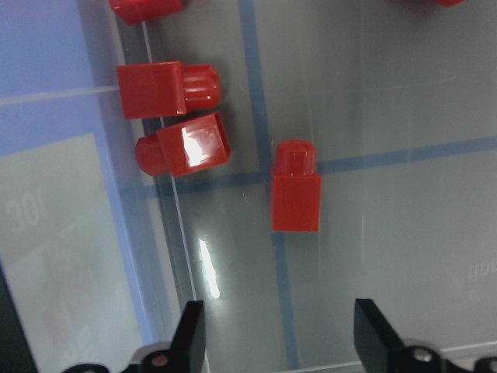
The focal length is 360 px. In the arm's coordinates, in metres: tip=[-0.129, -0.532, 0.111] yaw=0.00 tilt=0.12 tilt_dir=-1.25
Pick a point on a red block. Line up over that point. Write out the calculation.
Red block: at (296, 193)
Going straight down, the gripper lands at: (261, 227)
Gap right in the image ~ 0.020 m
Gap up in the image ~ 0.037 m
Image right, in the arm's axes = (cos(yaw), sin(yaw)) = (cos(0.00), sin(0.00)) = (1.000, 0.000)
Image up, in the arm's axes = (-sin(yaw), cos(yaw)) = (0.000, 1.000)
Move = gap right * image right + gap up * image up = 0.020 * (1.000, 0.000) + 0.037 * (0.000, 1.000) = (0.020, 0.037) m
Goal = tip + move = (-0.129, -0.532) + (0.020, 0.037) = (-0.109, -0.495) m
Distance to move = sqrt(0.020**2 + 0.037**2) = 0.042 m
Lined up already (within 0.02 m)? 0.042 >= 0.02, so no
